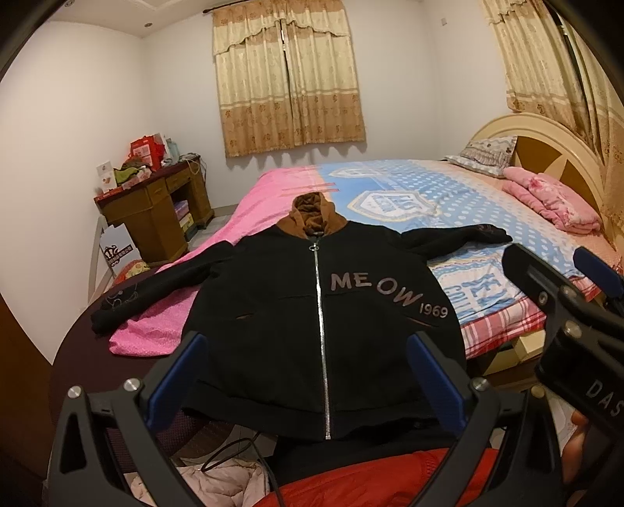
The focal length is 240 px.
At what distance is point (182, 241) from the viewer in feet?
6.068

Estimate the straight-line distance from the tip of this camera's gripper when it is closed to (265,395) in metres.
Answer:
0.218

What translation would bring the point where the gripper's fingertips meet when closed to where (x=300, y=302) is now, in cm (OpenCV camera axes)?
(-0.9, 3.2, 30.4)

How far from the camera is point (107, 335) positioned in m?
0.385

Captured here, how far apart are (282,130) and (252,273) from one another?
206.2cm

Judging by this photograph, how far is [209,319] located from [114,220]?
1803mm

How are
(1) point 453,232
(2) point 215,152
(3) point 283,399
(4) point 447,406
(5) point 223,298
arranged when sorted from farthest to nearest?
(2) point 215,152 > (1) point 453,232 > (5) point 223,298 > (3) point 283,399 > (4) point 447,406

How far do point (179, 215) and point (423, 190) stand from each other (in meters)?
1.922

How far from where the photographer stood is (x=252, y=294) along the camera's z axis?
1.440 feet

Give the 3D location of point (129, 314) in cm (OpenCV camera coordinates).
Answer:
(-39.2, 11.0, 41.8)

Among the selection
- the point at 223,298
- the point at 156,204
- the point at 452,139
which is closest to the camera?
the point at 223,298

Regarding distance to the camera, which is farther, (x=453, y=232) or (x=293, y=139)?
(x=293, y=139)

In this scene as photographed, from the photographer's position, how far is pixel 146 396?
63mm

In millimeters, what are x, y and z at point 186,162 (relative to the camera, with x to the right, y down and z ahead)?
(-1127, -980, 1916)

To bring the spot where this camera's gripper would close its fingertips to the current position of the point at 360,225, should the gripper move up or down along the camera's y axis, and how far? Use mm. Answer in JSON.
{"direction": "up", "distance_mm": 143}

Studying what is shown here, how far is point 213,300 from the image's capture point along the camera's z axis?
1.316 ft

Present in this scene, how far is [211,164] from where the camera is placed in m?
2.269

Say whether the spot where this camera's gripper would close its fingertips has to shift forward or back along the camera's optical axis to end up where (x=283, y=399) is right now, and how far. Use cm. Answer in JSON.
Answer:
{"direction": "forward", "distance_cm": 16.2}

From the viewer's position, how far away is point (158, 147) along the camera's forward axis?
1.823 meters

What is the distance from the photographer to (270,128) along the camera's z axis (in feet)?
6.694

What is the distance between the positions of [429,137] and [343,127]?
97.1 centimetres

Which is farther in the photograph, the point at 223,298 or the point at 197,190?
the point at 197,190

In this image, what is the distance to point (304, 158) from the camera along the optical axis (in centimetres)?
227.1

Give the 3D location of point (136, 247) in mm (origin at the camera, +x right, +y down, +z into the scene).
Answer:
(-1344, -145, 1552)

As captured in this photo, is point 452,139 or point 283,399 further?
point 452,139

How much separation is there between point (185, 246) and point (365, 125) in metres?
2.061

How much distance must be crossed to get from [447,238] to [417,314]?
243 mm
